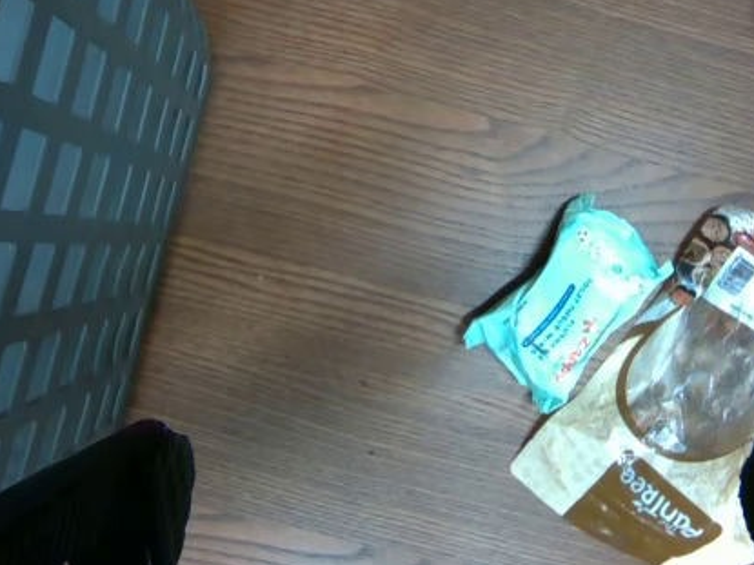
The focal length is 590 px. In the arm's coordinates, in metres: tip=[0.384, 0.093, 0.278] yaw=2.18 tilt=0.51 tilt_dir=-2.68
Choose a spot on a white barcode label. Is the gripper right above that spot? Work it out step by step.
White barcode label: pixel (747, 291)
Spot straight below the gripper: (425, 322)
Error right in the picture ≈ 0.196 m
Error up in the picture ≈ 0.022 m
Picture right, in the arm's axes = (cos(yaw), sin(yaw)) = (cos(2.18), sin(2.18)) = (-0.572, 0.820)
Picture up, in the arm's axes = (-sin(yaw), cos(yaw)) = (-0.820, -0.572)
Move = error right × picture right + error up × picture up = 0.196 × (-0.572, 0.820) + 0.022 × (-0.820, -0.572) = (-0.130, 0.148) m
Target = tip + move = (0.384, 0.093) + (-0.130, 0.148) = (0.254, 0.241) m
Distance to move = √((-0.130)² + 0.148²) = 0.197 m
Lined up (within 0.02 m)? 0.197 ≥ 0.02, so no
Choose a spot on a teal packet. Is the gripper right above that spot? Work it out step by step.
Teal packet: pixel (551, 322)
Spot straight below the gripper: (425, 322)
Error right in the picture ≈ 0.075 m
Error up in the picture ≈ 0.003 m
Picture right, in the arm's axes = (cos(yaw), sin(yaw)) = (cos(2.18), sin(2.18)) = (-0.572, 0.820)
Picture up, in the arm's axes = (-sin(yaw), cos(yaw)) = (-0.820, -0.572)
Move = error right × picture right + error up × picture up = 0.075 × (-0.572, 0.820) + 0.003 × (-0.820, -0.572) = (-0.045, 0.060) m
Target = tip + move = (0.384, 0.093) + (-0.045, 0.060) = (0.339, 0.153) m
Distance to move = √((-0.045)² + 0.060²) = 0.075 m
Lined up (within 0.02 m)? 0.075 ≥ 0.02, so no
